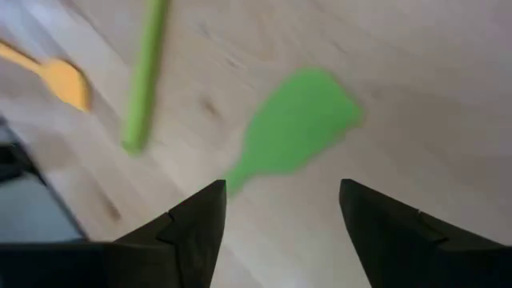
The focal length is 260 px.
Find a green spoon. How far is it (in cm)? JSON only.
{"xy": [308, 113], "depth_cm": 13.1}
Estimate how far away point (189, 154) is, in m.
0.187
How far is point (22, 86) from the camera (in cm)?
29.7
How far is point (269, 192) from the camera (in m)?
0.158
